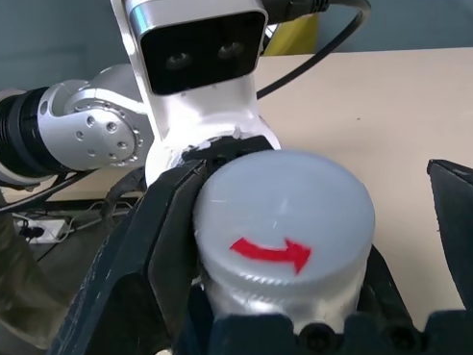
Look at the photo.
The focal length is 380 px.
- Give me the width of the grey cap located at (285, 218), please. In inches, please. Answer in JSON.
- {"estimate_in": 2}
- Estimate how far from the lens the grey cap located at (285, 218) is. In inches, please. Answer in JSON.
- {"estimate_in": 4}
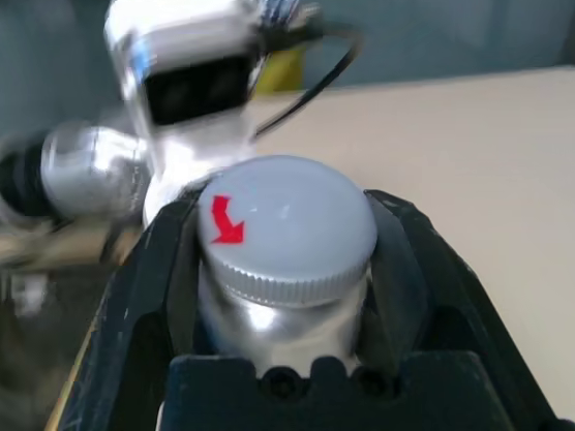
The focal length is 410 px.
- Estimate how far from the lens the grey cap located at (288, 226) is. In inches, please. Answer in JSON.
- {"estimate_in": 4}
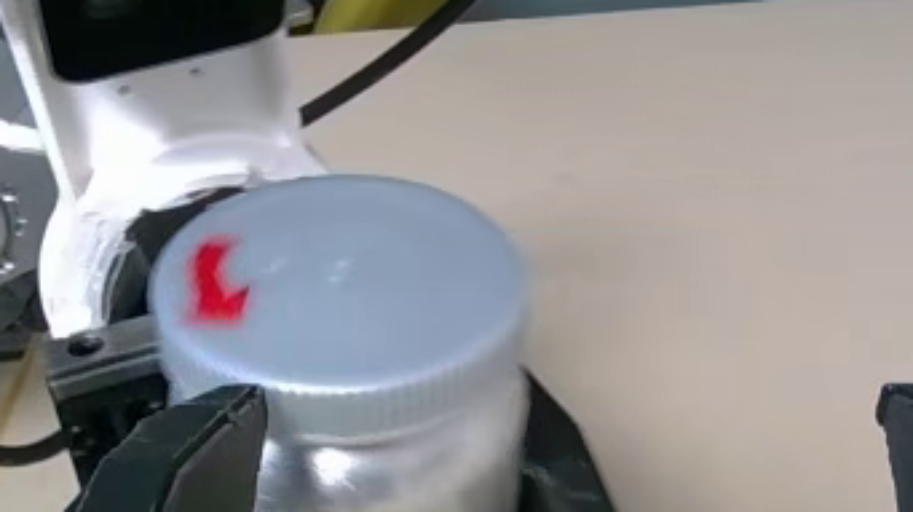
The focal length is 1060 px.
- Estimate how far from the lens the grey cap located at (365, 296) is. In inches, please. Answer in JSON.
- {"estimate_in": 6}
